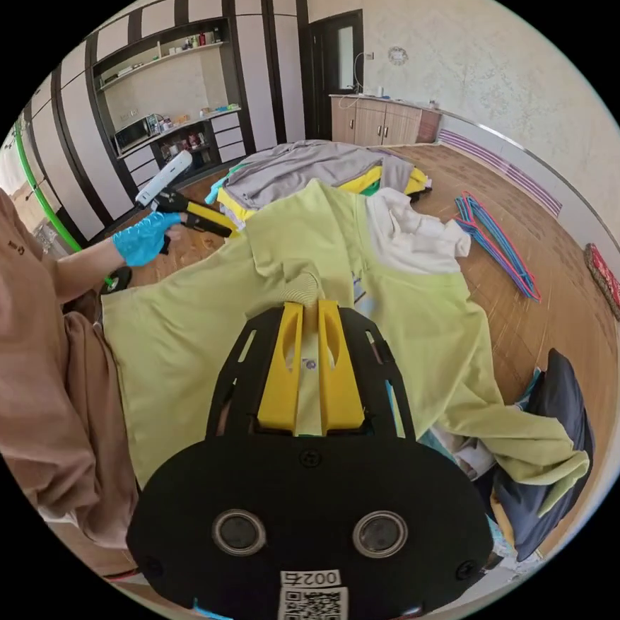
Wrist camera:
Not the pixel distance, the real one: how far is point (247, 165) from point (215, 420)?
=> Straight-line distance, point (247, 165) to point (215, 420): 1005 mm.
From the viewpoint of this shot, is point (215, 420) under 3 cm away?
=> No.
